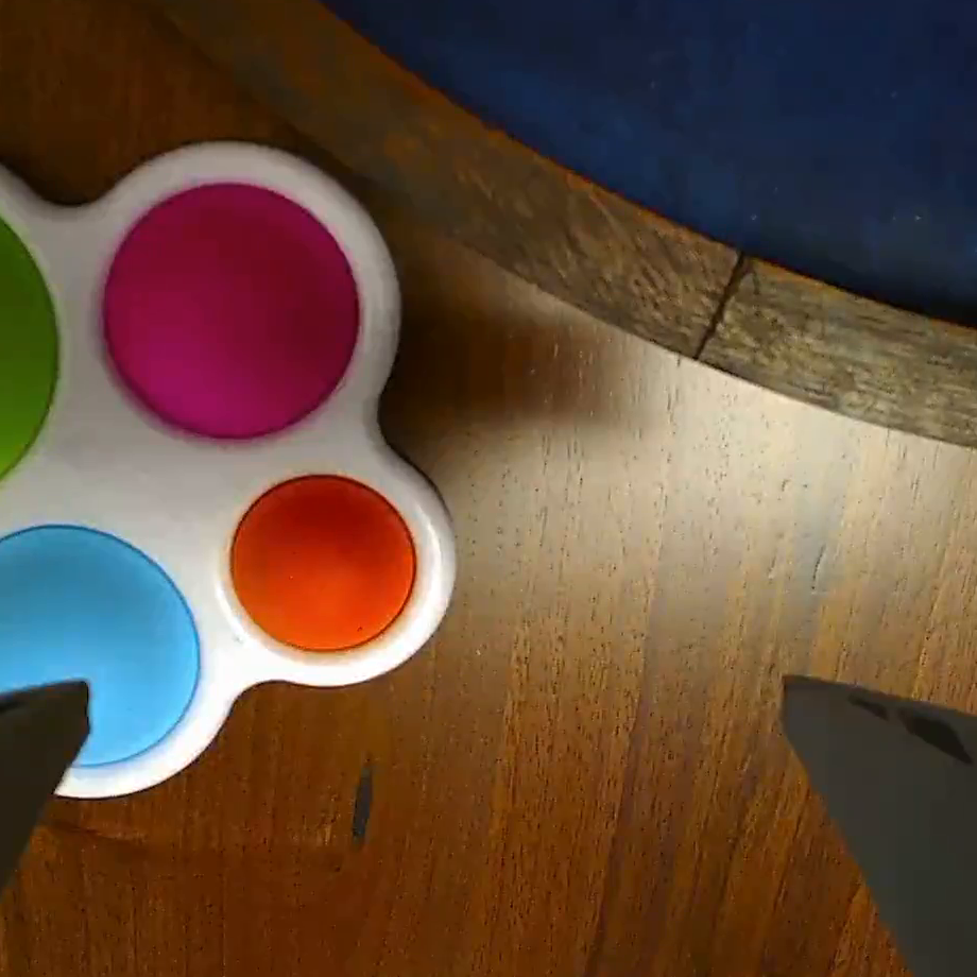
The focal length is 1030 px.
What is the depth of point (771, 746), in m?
0.199
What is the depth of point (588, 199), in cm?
13.0
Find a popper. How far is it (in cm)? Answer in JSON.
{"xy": [67, 446], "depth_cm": 17.9}
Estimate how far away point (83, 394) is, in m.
0.177
